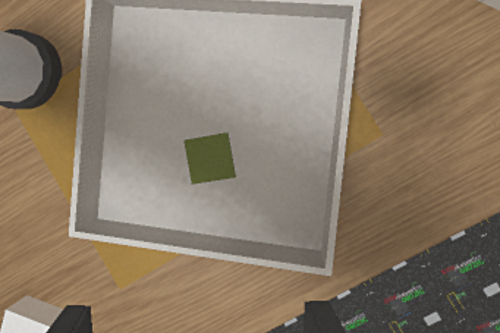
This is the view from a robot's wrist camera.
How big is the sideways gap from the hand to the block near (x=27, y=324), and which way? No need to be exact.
209 millimeters to the left, more or less.
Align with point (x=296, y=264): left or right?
Right, as far as I can tell.
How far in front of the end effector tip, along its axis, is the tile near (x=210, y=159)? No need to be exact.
257 millimeters along the approach axis.
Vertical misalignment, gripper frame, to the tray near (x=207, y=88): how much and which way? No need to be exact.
About 69 millimeters up.
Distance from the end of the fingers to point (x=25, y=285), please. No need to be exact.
The gap is 400 millimeters.
